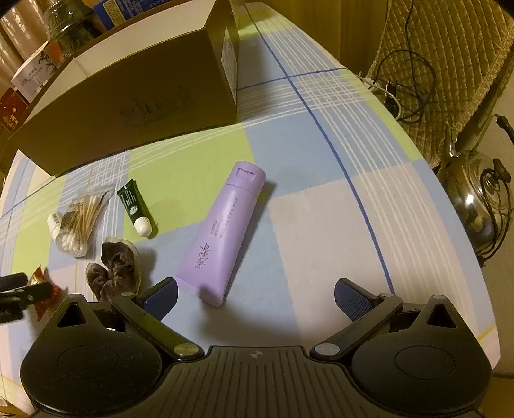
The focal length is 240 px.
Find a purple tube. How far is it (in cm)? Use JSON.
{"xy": [204, 273], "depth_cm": 17.4}
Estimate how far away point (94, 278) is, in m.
0.167
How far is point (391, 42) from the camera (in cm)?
50.0
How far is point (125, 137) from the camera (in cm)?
25.0
